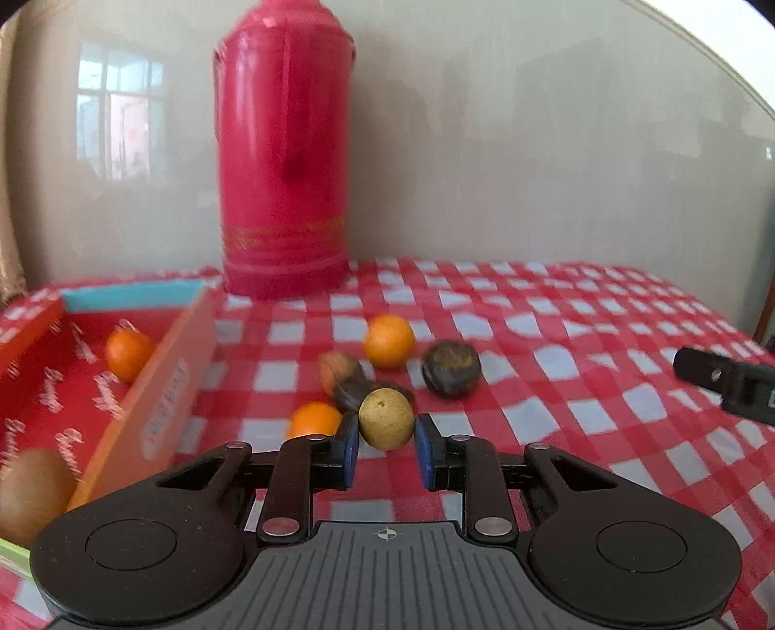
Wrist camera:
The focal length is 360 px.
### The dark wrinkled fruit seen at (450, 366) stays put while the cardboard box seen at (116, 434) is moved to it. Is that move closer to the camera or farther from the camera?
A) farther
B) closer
A

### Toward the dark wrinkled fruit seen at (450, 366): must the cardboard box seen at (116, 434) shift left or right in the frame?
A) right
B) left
A

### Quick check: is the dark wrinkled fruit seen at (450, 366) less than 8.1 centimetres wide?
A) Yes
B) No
A

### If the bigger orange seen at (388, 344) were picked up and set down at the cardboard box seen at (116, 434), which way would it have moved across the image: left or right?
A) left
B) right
A

